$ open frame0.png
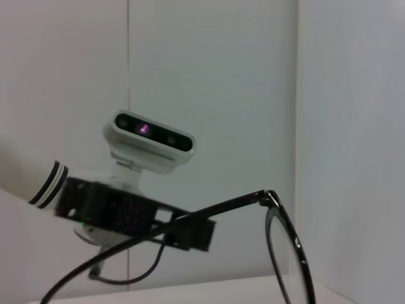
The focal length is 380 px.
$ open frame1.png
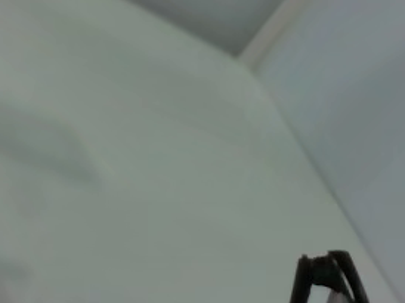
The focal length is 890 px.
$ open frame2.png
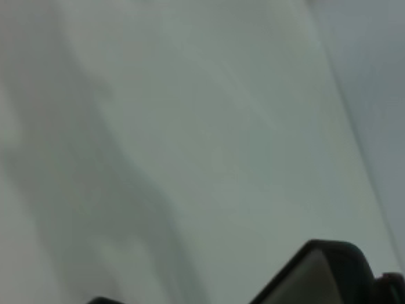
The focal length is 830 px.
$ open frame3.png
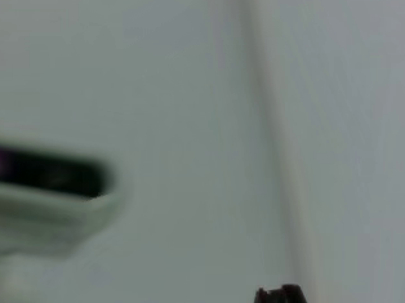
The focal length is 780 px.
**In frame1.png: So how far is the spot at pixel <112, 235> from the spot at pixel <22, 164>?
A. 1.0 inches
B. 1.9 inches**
B.

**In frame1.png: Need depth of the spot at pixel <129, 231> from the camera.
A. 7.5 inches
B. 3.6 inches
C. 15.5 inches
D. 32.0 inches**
C.

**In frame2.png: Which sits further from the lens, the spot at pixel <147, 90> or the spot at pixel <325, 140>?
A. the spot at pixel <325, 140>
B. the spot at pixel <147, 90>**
A.

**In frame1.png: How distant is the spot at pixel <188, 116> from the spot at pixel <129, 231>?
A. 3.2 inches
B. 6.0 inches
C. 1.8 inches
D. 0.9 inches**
B.

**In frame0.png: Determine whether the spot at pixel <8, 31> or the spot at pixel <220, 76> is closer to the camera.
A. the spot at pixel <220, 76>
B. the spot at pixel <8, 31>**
B.

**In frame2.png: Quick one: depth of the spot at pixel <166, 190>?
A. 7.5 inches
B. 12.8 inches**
B.

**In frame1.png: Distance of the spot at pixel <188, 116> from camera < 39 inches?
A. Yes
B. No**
A.

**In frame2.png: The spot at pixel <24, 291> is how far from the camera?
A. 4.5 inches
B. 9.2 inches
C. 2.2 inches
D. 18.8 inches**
B.

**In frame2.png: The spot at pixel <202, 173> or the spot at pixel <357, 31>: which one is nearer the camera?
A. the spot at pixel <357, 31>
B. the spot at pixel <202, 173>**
B.

